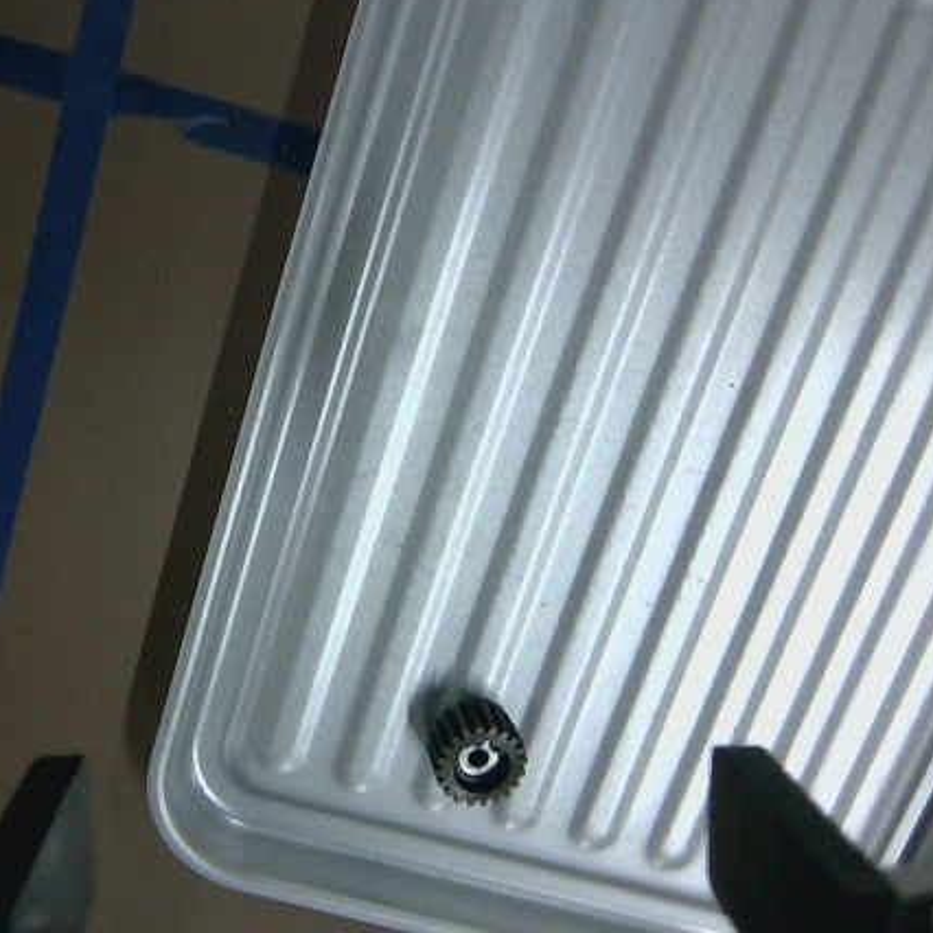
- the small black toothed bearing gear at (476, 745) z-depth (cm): 23.7
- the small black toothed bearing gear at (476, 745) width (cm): 2.1
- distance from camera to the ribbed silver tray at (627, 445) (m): 0.229
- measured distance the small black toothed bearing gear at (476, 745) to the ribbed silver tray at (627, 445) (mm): 78
